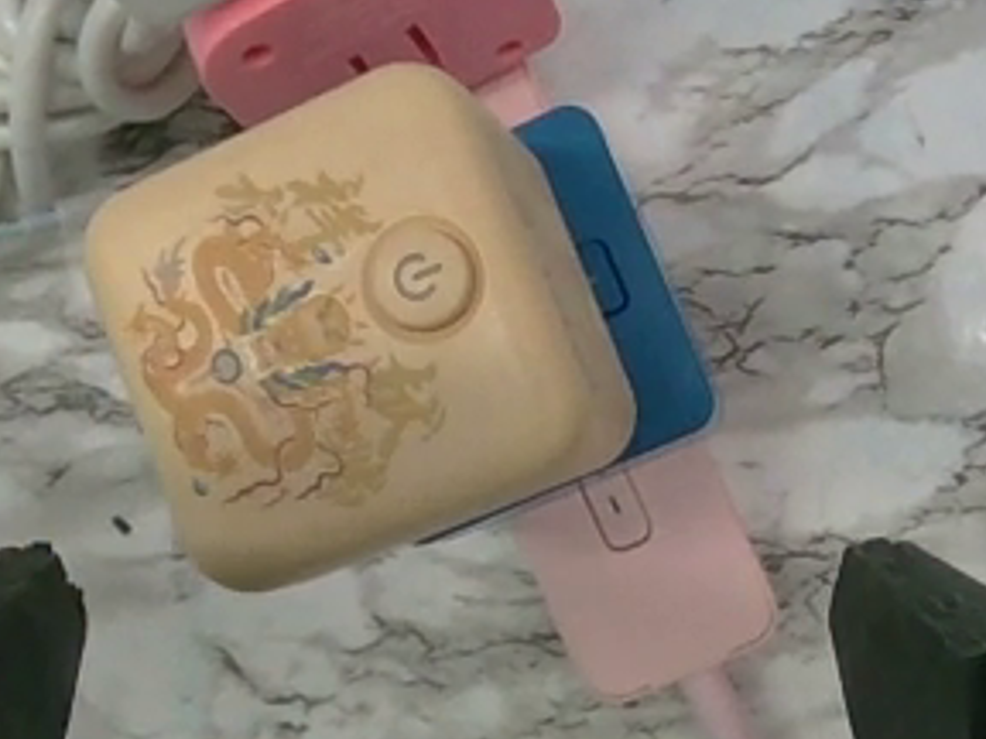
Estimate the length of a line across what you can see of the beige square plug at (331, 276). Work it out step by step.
Actual size ≈ 5.6 cm
Opposite edges: (271, 124), (432, 531)
Size in pixels = √((432 − 271)² + (531 − 124)²) = 438 px
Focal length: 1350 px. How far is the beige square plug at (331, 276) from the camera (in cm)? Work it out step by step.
Distance = focal length × actual size / size in pixels = 1350 × 5.6 / 438 = 17.3 cm
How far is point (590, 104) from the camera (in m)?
0.310
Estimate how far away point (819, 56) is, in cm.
30.1
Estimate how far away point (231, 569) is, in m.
0.174
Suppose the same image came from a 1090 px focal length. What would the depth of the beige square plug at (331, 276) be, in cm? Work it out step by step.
Distance = focal length × actual size / size in pixels = 1090 × 5.6 / 438 = 13.9 cm
